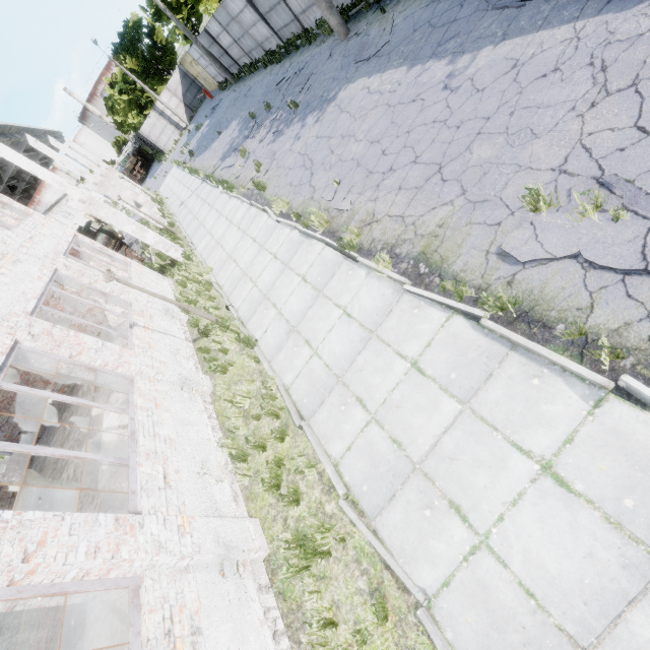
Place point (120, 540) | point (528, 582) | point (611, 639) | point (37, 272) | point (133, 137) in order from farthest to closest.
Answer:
1. point (133, 137)
2. point (37, 272)
3. point (120, 540)
4. point (528, 582)
5. point (611, 639)

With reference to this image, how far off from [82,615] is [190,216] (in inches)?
694

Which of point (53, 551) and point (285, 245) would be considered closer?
point (53, 551)

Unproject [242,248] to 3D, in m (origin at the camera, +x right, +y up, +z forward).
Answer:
(-2.91, 2.69, 11.41)

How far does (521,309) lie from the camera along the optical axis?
13.6 feet

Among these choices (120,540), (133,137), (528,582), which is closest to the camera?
(528,582)

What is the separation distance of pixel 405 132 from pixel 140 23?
44486 mm

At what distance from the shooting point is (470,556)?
3459 mm

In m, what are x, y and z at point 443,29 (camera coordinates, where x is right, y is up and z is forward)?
(2.99, 7.45, 8.21)

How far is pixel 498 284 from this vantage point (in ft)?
14.7

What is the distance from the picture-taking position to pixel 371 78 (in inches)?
390

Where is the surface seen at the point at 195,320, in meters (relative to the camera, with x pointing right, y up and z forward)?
(-4.40, 0.16, 11.05)

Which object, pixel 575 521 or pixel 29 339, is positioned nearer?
pixel 575 521

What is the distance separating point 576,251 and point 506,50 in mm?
5048

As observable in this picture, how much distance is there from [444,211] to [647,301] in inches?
125

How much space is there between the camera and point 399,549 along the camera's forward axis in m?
3.96

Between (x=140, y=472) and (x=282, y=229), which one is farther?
(x=282, y=229)

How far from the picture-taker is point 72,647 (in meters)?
5.86

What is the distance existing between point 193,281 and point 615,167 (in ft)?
41.3

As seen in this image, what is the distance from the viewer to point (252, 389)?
7.47m

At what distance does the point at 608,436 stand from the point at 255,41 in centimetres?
2794

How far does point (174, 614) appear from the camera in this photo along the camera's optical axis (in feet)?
12.7

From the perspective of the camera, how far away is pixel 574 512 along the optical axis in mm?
3059
